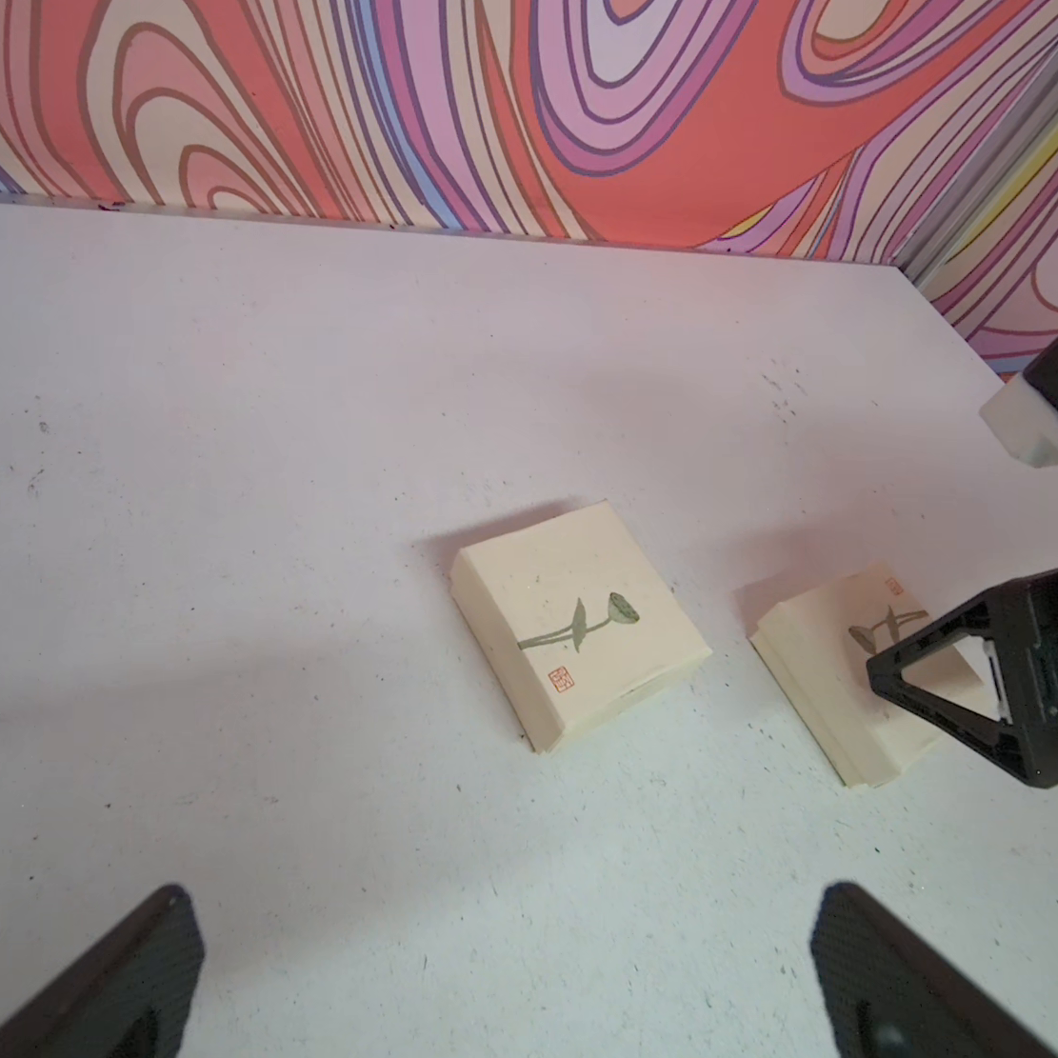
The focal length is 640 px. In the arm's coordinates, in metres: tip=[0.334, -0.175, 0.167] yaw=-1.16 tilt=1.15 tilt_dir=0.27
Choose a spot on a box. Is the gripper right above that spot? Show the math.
Box: at (586, 632)
Spot straight below the gripper: (362, 1017)
Error right in the image ≈ 0.072 m
Error up in the image ≈ 0.127 m
Image right, in the arm's axes = (cos(yaw), sin(yaw)) = (cos(-1.16), sin(-1.16)) = (0.399, -0.917)
Image up, in the arm's axes = (-sin(yaw), cos(yaw)) = (0.917, 0.399)
Move = error right × image right + error up × image up = 0.072 × (0.399, -0.917) + 0.127 × (0.917, 0.399) = (0.145, -0.015) m
Goal = tip + move = (0.334, -0.175) + (0.145, -0.015) = (0.479, -0.190) m
Length of the move = √(0.145² + (-0.015)²) = 0.146 m
Lined up (within 0.02 m)? 0.146 ≥ 0.02, so no
